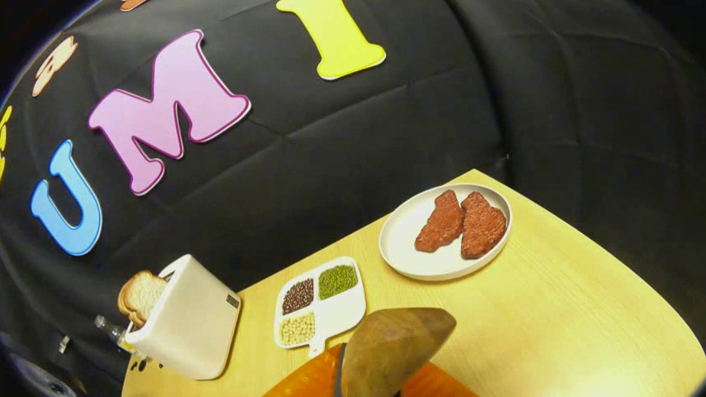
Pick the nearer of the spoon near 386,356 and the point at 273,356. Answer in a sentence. Of the spoon near 386,356 and the point at 273,356, nearest the camera position is the spoon near 386,356.
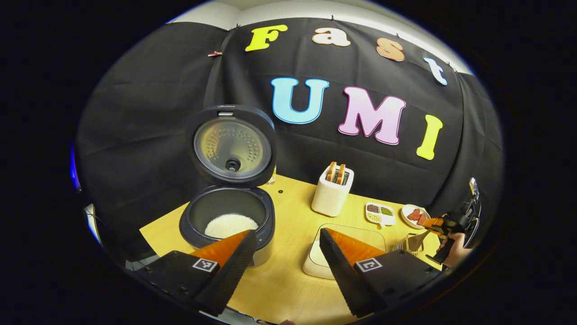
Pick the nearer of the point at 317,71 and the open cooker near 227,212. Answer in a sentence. Of the point at 317,71 and the open cooker near 227,212, nearest the camera position is the open cooker near 227,212.
